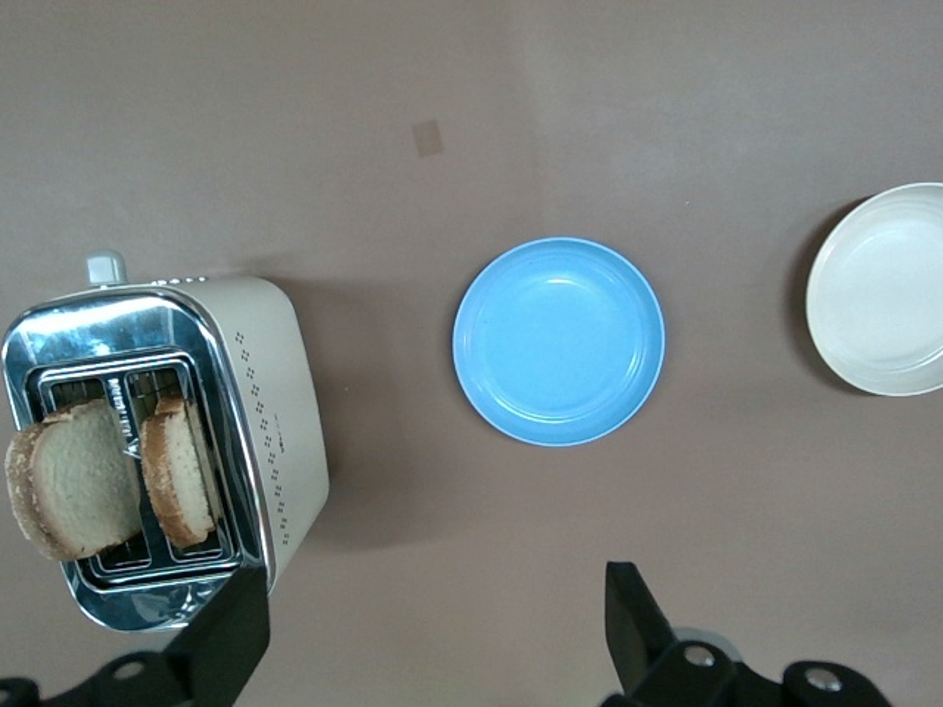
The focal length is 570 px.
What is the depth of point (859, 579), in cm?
60.5
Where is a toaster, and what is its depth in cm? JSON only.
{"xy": [214, 342], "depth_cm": 37.7}
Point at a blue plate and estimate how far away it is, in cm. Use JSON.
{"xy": [557, 342], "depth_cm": 55.1}
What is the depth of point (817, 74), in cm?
51.4
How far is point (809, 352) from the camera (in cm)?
56.1
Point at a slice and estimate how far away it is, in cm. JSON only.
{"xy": [74, 489], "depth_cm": 37.2}
